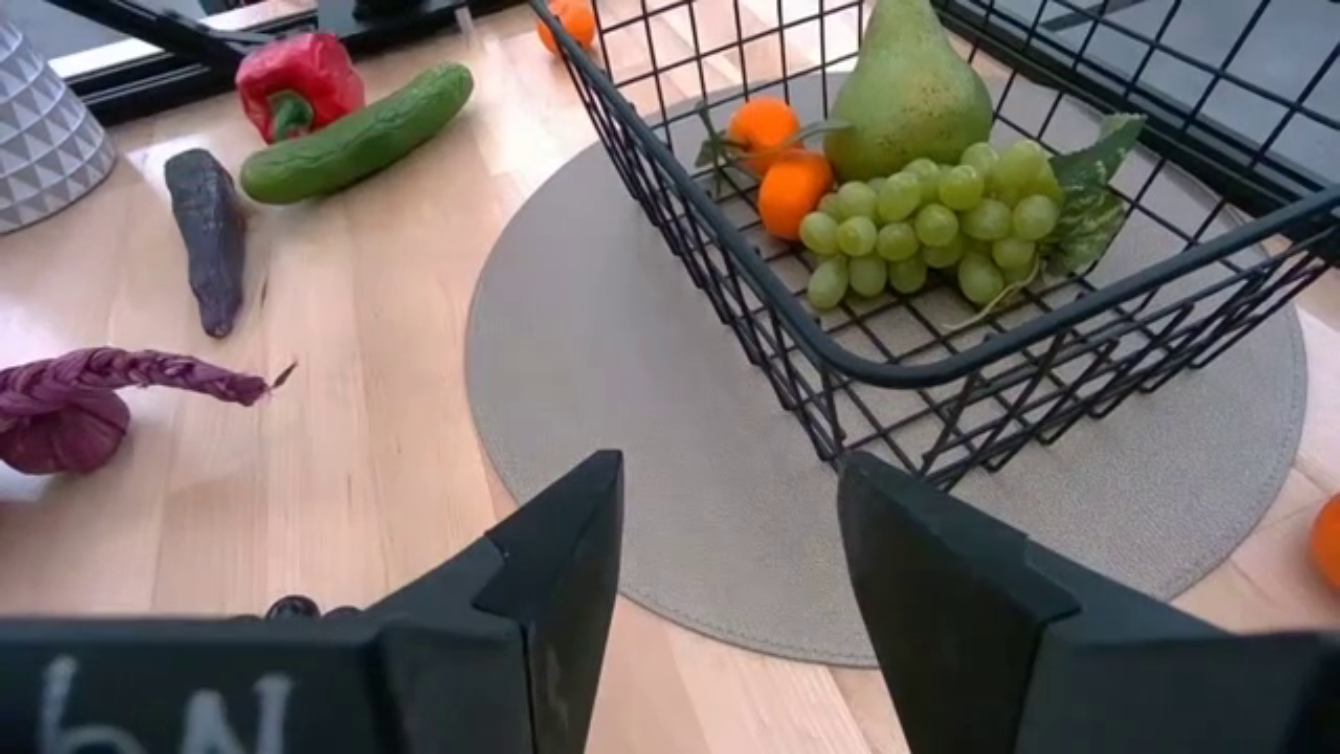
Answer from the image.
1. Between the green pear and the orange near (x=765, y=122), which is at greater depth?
the orange
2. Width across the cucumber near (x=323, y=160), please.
36 millimetres
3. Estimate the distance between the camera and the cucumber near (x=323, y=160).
407 millimetres
